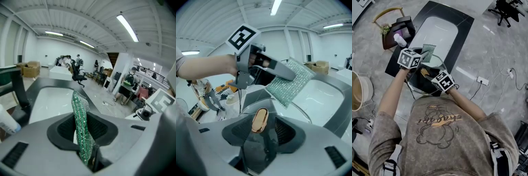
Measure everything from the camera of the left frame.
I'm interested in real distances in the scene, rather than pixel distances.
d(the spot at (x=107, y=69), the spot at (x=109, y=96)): 7.1ft
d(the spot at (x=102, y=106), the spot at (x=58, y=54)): 15.8ft
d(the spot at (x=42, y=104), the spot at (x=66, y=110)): 0.5ft
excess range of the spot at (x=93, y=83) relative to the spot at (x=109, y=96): 3.2ft
